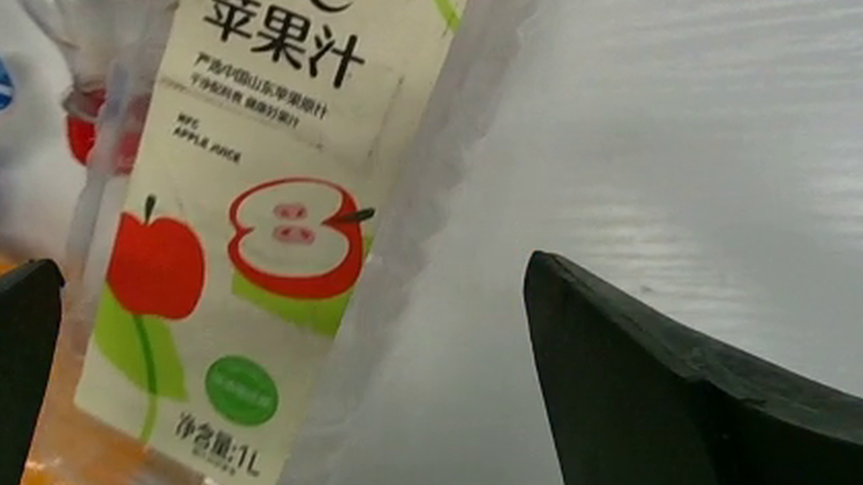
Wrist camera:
[request] To spot the fruit-print bottle at (296, 126) near the end of an edge-to-edge sweep of the photo, should the sweep begin at the left or right edge?
[reply] right
[request] Is a right pan the correct fix for the fruit-print bottle at (296, 126) being off-centre?
[reply] no
